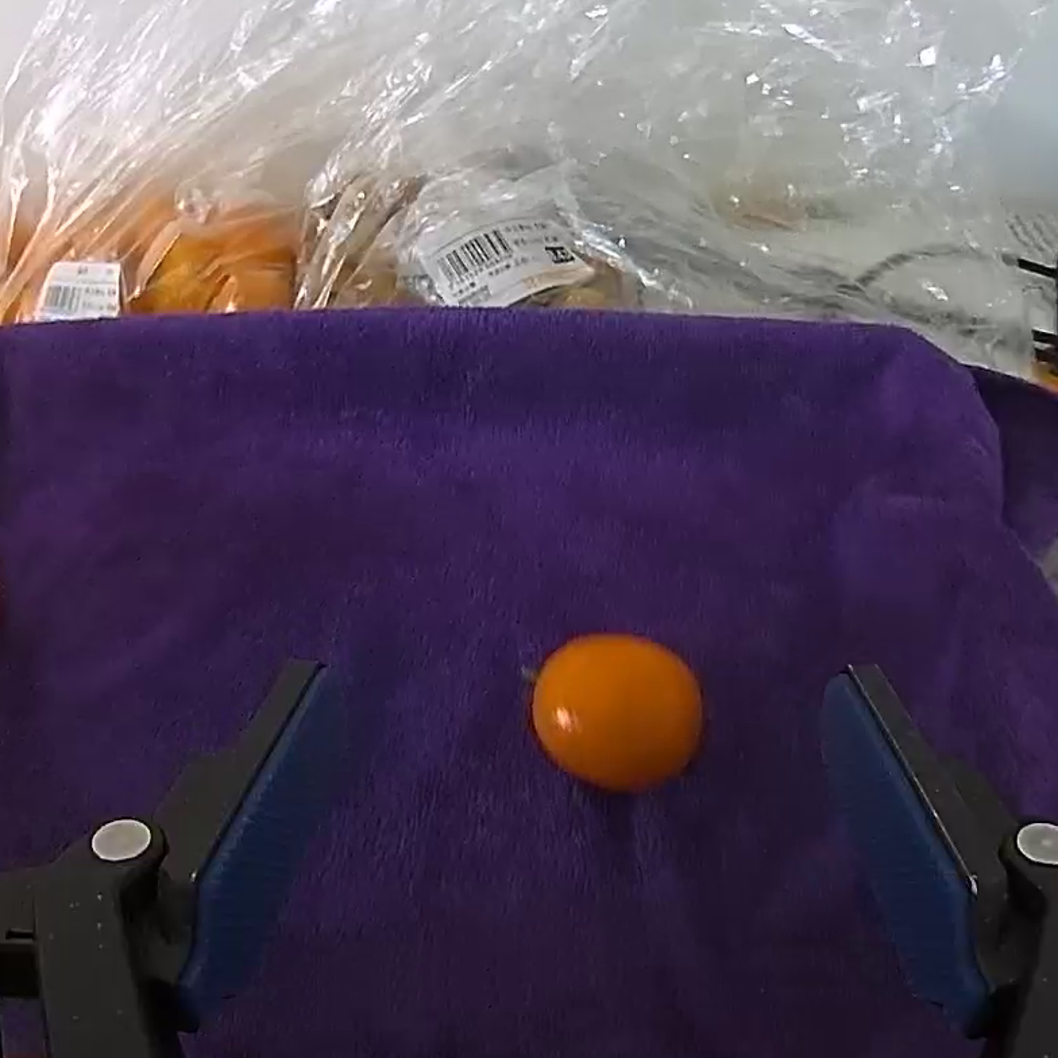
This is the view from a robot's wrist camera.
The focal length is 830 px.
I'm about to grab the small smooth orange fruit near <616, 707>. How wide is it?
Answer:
3.3 centimetres
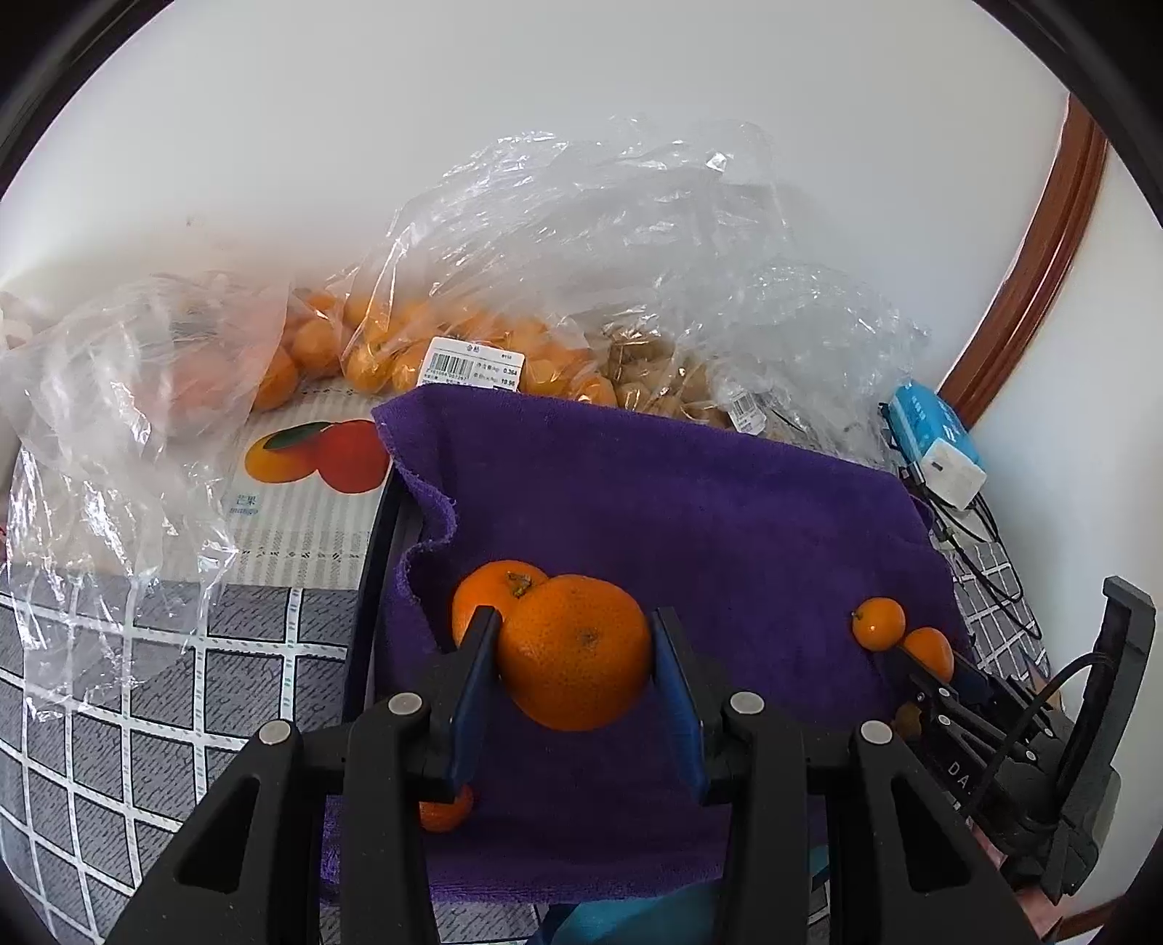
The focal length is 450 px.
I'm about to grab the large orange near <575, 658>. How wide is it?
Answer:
3.8 centimetres
